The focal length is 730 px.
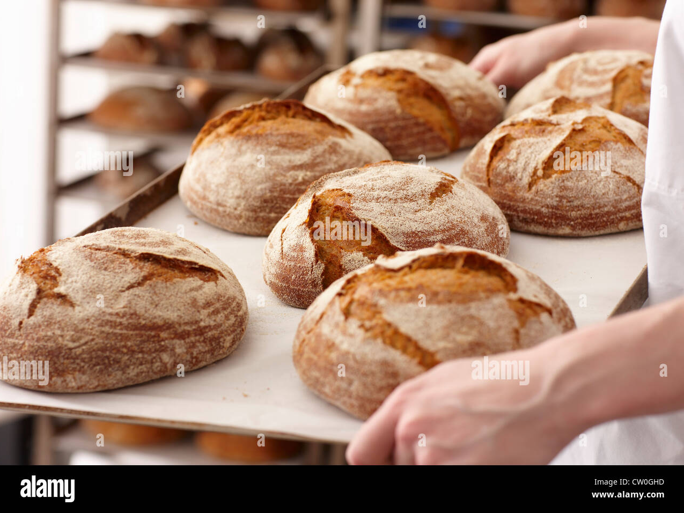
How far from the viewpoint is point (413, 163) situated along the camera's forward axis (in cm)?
196

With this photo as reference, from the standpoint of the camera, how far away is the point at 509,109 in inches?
83.8

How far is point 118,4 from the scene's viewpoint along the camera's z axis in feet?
12.4

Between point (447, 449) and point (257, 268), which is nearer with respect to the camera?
point (447, 449)

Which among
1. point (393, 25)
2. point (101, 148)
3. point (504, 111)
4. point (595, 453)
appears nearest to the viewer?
point (595, 453)

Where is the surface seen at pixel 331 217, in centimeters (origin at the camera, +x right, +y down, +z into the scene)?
(-2, -7, 131)

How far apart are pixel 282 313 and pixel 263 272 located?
108mm

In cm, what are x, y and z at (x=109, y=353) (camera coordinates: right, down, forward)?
(-34, 14, 106)

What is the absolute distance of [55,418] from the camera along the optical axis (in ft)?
8.79

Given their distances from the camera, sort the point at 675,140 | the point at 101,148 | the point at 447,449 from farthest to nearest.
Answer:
the point at 101,148
the point at 675,140
the point at 447,449

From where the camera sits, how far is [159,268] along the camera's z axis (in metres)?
1.14

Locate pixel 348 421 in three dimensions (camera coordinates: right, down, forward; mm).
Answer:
(9, 229, 1019)

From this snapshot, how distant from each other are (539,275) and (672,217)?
28 centimetres

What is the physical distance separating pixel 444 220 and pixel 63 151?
420cm

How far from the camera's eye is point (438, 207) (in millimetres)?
1348

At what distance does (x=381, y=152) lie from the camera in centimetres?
178

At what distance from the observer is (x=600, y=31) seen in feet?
7.11

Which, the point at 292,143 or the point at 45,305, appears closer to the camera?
the point at 45,305

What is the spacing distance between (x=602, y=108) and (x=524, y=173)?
1.14 feet

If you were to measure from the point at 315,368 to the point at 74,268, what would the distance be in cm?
40

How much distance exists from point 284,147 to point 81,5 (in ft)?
12.0

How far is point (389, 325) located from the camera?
3.24ft

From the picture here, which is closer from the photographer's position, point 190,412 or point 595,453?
point 190,412
